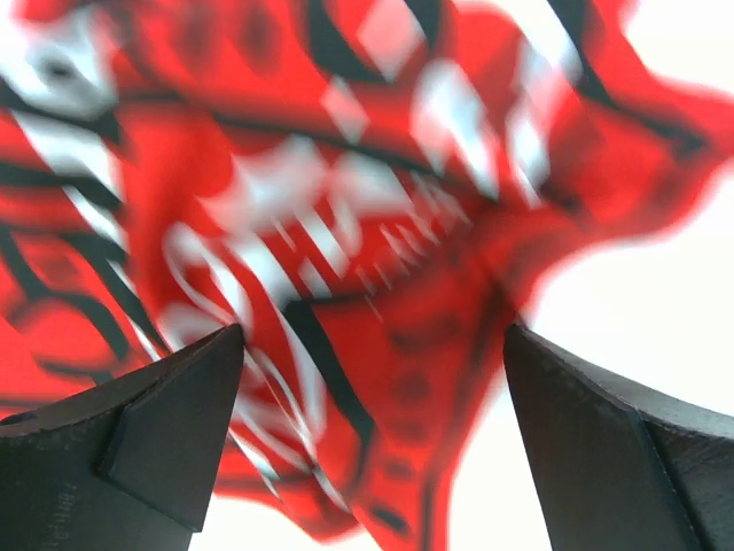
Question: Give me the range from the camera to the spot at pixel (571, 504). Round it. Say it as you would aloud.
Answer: Four inches

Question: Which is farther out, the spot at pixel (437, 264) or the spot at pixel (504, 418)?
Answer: The spot at pixel (504, 418)

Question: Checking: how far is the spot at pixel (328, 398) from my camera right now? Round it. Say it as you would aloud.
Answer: Six inches

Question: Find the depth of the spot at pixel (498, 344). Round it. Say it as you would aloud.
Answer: Six inches

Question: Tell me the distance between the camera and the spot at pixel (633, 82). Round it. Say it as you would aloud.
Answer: Five inches

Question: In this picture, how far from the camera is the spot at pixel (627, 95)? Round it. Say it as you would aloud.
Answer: Five inches

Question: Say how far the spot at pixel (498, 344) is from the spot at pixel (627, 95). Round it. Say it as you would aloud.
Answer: Three inches

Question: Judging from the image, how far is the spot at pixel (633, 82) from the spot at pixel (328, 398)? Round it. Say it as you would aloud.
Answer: Five inches

